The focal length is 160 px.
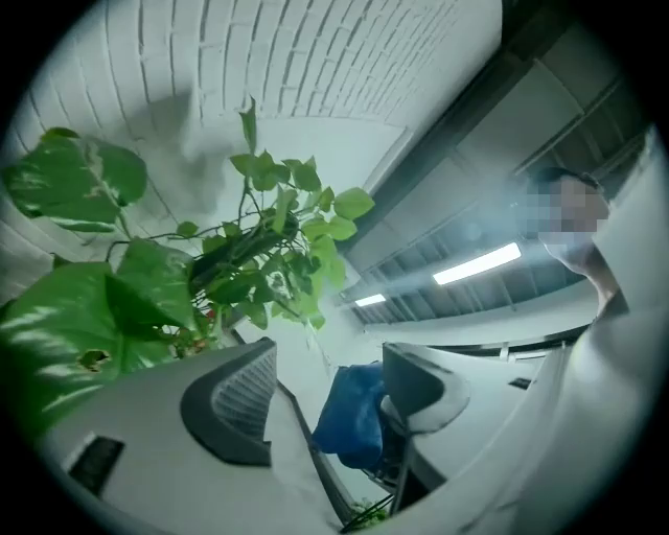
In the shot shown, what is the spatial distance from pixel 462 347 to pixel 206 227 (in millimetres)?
3764

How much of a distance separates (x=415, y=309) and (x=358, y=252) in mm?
2109

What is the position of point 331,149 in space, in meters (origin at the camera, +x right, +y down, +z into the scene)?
(-0.026, -0.720, 0.832)

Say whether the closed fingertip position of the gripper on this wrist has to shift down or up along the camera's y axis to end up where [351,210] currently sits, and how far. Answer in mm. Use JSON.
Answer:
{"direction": "up", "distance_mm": 257}

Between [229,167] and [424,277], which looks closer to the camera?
[229,167]

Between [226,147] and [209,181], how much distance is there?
0.474ft

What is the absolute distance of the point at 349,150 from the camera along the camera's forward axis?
96.2 centimetres

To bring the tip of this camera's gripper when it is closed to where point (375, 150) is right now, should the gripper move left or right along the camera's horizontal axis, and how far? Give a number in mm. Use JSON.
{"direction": "right", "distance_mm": 346}

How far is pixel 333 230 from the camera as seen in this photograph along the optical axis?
24.85 inches

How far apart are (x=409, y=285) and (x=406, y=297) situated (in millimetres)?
514

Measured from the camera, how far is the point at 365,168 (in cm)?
139.7

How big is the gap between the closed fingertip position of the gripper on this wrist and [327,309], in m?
4.940

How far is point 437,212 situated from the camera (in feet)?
5.911

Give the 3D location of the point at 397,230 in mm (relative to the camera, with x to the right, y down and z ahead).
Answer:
(1006, -606, 2440)

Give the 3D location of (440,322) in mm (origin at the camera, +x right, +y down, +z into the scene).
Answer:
(2429, 1283, 3168)

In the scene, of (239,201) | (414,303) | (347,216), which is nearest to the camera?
(347,216)

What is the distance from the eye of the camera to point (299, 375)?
11.889 feet

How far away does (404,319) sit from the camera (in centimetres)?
420.8

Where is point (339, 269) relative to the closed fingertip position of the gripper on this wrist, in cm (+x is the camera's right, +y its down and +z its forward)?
(0.5, -4.6, 57.7)

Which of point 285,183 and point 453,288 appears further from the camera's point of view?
point 453,288

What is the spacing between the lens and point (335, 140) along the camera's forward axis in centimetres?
77.3

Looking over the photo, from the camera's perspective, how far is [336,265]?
2.256 feet

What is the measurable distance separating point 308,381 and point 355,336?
6.562ft

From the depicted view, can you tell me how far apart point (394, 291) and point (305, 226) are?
11.764 feet

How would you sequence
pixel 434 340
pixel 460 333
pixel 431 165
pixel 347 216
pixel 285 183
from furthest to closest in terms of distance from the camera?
pixel 434 340 → pixel 460 333 → pixel 431 165 → pixel 347 216 → pixel 285 183

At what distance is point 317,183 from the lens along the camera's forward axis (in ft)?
1.452
